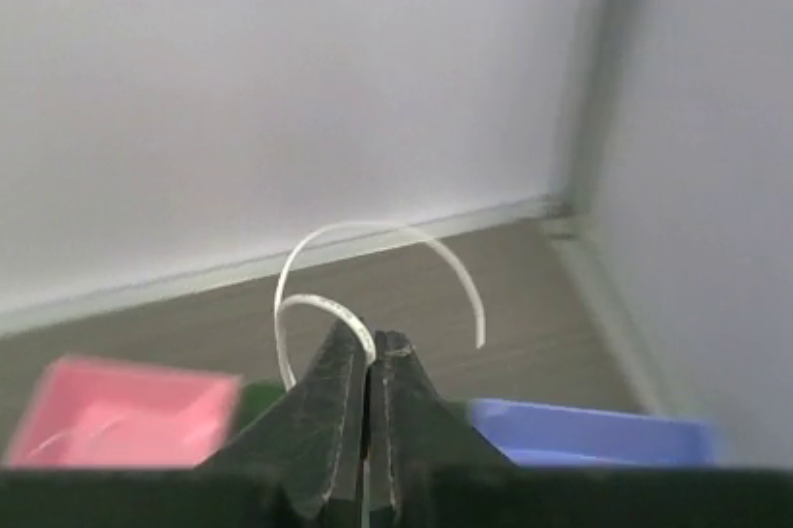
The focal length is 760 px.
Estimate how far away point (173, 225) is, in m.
0.710
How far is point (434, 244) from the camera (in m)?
0.739
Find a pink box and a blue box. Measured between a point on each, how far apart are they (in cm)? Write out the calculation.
Pink box: pixel (97, 414), depth ≈ 63.0 cm
Blue box: pixel (536, 434), depth ≈ 58.1 cm
Difference across the image ≈ 35.6 cm
Depth difference = 63.0 - 58.1 = 4.9 cm
Total distance = √(difference across the image² + depth difference²) = √(35.6² + 4.9²) = 35.9 cm
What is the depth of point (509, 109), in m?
0.690
